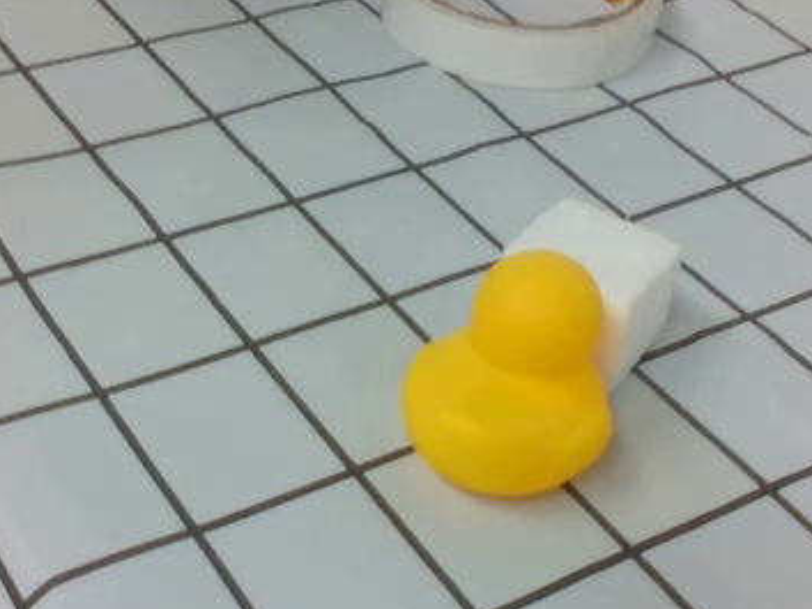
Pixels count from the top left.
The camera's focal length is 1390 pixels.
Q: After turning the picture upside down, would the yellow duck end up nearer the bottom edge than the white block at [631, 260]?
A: no
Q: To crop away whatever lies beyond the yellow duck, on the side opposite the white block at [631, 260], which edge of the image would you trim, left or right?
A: left
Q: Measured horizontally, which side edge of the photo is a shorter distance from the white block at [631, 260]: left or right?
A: right
